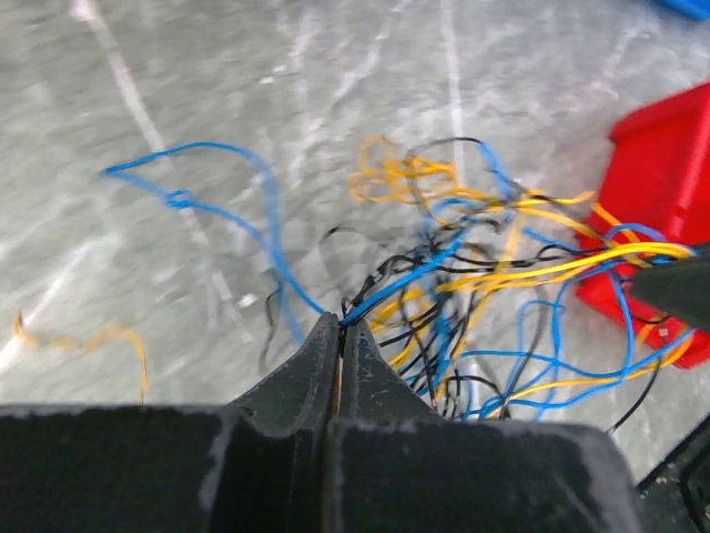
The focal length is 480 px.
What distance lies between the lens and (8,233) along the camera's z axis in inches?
8.49

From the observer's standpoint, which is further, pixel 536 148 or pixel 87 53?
pixel 536 148

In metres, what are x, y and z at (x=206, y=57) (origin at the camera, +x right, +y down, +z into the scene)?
(-0.078, -0.111, 0.255)

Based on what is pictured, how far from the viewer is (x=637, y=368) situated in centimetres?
35.7

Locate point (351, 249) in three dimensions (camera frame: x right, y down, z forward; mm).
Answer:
(-2, -10, 279)

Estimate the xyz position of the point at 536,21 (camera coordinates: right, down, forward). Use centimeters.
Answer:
(13.4, -18.1, 34.9)

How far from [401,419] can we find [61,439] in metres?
0.052

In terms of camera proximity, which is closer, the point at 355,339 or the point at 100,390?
the point at 355,339

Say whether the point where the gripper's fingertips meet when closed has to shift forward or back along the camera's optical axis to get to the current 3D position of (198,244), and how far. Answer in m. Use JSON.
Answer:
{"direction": "forward", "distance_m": 0.097}

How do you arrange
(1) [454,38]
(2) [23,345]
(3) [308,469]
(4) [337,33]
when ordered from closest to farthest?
(3) [308,469] < (2) [23,345] < (4) [337,33] < (1) [454,38]

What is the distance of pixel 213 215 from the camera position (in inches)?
9.86

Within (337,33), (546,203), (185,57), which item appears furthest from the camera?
(546,203)

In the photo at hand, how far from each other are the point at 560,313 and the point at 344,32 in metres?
0.238

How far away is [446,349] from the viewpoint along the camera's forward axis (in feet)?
0.977

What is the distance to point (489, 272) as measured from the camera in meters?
0.316

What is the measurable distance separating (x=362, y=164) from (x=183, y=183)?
0.102 metres

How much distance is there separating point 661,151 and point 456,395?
21.8cm

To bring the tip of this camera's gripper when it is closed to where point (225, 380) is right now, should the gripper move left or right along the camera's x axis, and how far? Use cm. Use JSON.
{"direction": "left", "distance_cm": 6.4}

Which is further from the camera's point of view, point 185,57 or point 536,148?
point 536,148

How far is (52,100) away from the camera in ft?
0.742

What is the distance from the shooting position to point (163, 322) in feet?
0.781

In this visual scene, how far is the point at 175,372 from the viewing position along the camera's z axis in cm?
23.8

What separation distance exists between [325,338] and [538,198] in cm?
26.4

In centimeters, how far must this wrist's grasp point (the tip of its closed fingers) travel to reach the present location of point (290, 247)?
12.4

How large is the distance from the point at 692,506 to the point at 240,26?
18.71 inches

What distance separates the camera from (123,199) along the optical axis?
23.5cm

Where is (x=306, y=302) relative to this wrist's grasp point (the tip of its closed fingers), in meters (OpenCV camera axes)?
(-0.024, 0.002, 0.117)
